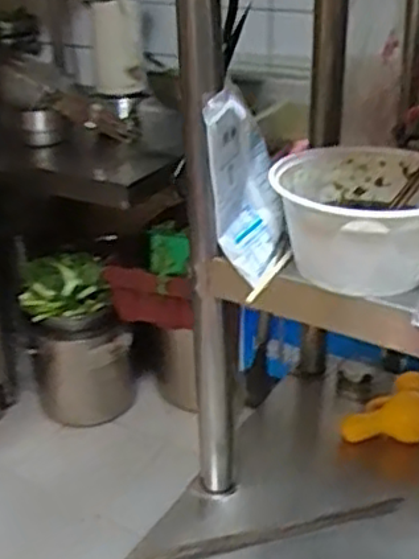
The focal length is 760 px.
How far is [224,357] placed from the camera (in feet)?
2.55

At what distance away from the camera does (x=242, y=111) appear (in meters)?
0.66

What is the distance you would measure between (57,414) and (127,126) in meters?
0.79

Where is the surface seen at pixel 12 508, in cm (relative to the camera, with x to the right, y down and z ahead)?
(-45.3, 52.5, 174.1)

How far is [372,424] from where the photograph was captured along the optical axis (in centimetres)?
89.5

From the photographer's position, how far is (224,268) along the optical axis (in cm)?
70.8

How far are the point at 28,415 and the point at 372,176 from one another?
156.0cm

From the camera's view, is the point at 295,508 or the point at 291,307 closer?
the point at 291,307

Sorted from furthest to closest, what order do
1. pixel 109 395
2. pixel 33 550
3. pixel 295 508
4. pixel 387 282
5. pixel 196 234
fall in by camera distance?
pixel 109 395, pixel 33 550, pixel 295 508, pixel 196 234, pixel 387 282

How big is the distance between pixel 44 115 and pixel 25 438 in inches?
32.40

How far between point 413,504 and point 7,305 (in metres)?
1.46

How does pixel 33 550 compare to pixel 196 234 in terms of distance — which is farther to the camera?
pixel 33 550

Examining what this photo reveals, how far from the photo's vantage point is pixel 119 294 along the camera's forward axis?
1906mm

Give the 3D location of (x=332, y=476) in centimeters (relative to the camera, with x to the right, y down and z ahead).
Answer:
(13.9, 22.3, 87.2)

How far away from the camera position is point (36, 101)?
1864mm

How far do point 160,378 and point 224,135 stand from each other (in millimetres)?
1502

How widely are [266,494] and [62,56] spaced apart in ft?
6.84

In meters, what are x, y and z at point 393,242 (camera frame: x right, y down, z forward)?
(0.144, -0.029, 0.604)

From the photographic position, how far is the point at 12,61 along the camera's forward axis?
5.928 ft

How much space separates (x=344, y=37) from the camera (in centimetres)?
87.4

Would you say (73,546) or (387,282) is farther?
(73,546)

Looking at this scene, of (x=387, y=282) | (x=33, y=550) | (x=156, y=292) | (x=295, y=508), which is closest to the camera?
(x=387, y=282)

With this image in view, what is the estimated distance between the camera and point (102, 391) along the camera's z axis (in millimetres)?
2025
